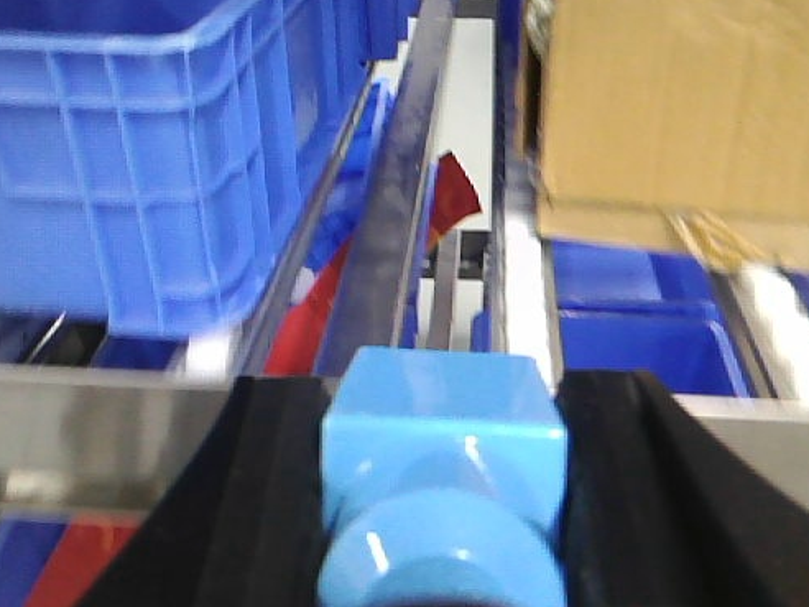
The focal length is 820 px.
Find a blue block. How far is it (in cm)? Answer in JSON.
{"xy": [418, 420], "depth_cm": 9.7}
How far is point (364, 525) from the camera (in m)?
0.087
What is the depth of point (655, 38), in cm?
45.0
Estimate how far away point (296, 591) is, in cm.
7.7
